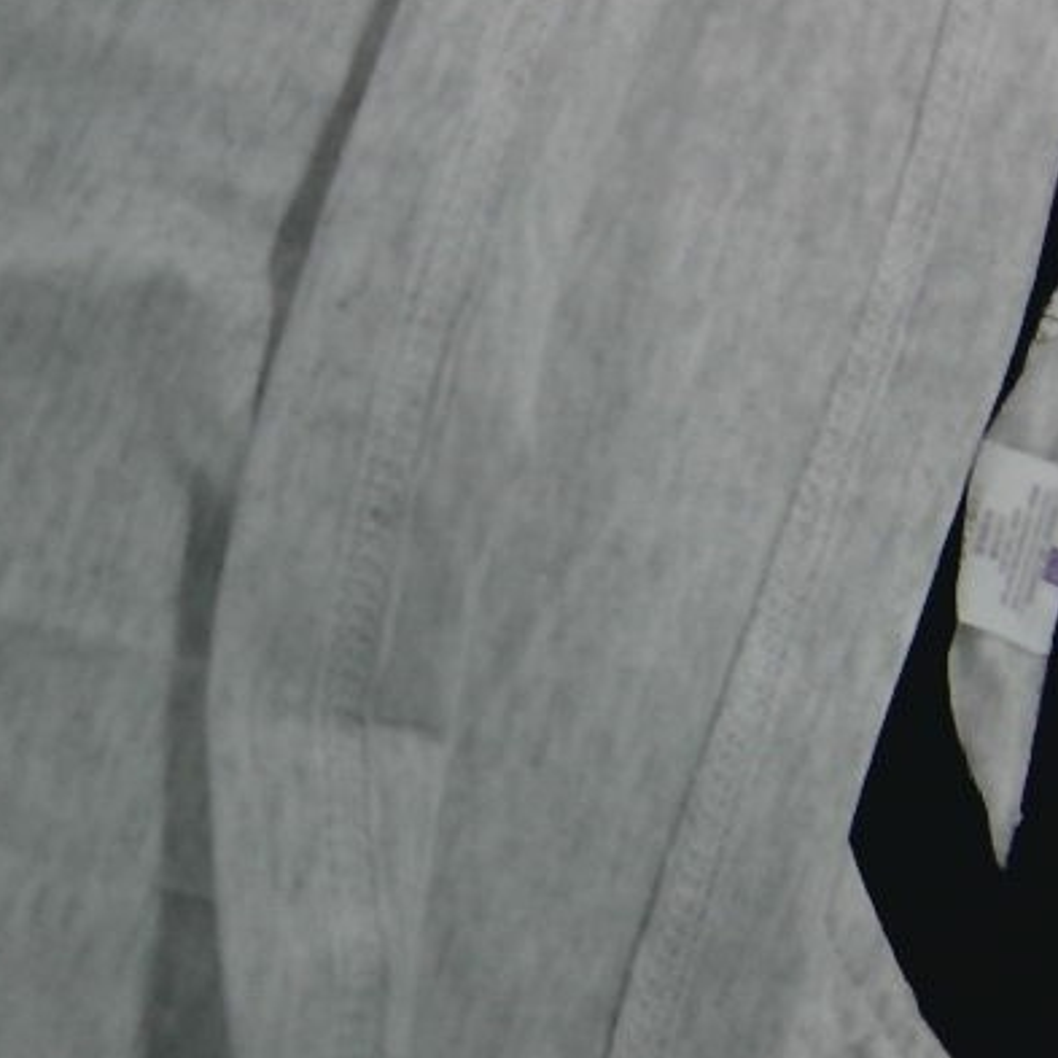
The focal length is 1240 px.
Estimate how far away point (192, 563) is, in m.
0.151
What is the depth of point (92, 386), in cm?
14.9
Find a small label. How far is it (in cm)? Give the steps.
Location: (1027, 518)
Opposite edges: (990, 631), (1041, 458)
Apparent size = √((1041 − 990)² + (631 − 458)²) = 180 px
Physical size ≈ 2.6 cm
Depth = focal length × physical size ÷ apparent size = 1240 × 2.6 ÷ 180 = 17.9 cm
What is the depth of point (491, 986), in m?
0.156
